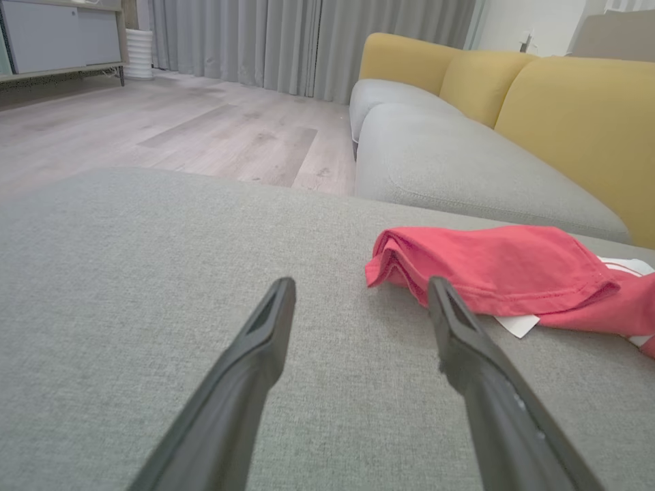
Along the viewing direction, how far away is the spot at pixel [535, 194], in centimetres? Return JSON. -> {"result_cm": 65.6}
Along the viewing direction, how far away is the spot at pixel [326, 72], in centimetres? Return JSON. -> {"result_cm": 342.3}
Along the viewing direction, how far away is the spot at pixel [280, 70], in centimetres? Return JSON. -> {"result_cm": 344.2}
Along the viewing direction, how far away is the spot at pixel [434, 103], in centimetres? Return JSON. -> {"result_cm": 175.4}
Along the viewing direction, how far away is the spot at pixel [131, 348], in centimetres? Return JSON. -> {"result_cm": 20.0}
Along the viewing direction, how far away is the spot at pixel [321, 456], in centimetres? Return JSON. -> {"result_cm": 15.9}
